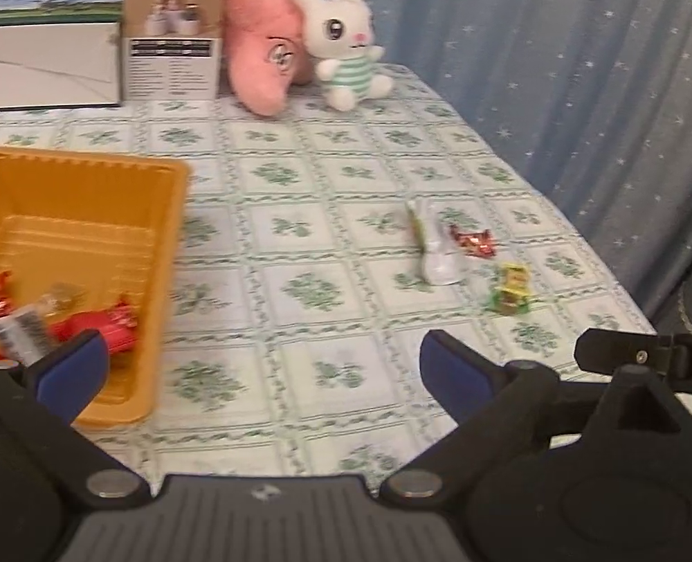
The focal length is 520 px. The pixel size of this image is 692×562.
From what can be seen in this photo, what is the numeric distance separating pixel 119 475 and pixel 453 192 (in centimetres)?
59.8

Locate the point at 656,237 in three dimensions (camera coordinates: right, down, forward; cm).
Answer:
(84.8, -8.6, 121.6)

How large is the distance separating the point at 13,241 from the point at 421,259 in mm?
396

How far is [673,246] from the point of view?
1.27m

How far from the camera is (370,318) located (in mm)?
450

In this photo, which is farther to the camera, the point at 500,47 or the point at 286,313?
the point at 500,47

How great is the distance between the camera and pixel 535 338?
472 millimetres

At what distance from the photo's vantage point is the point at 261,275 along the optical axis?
456 mm

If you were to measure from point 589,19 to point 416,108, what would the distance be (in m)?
0.51

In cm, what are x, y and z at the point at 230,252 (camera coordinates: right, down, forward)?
(-10.6, -2.5, 46.7)

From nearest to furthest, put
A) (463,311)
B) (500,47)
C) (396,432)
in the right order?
(396,432)
(463,311)
(500,47)

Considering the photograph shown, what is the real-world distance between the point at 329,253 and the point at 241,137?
0.717ft

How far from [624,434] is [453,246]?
454 mm

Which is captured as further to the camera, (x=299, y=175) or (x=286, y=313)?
(x=299, y=175)

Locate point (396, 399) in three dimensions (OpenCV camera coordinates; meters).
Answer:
(0.040, 0.092, 0.394)

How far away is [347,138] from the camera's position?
0.66 m

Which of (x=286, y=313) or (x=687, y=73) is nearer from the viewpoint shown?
(x=286, y=313)

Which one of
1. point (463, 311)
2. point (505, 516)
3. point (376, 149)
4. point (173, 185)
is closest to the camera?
point (505, 516)

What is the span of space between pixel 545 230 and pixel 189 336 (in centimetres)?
43.8

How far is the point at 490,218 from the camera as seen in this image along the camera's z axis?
23.55 inches

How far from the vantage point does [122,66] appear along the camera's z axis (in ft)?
1.91

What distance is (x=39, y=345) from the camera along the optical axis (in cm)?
32.1

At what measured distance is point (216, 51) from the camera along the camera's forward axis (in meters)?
0.62
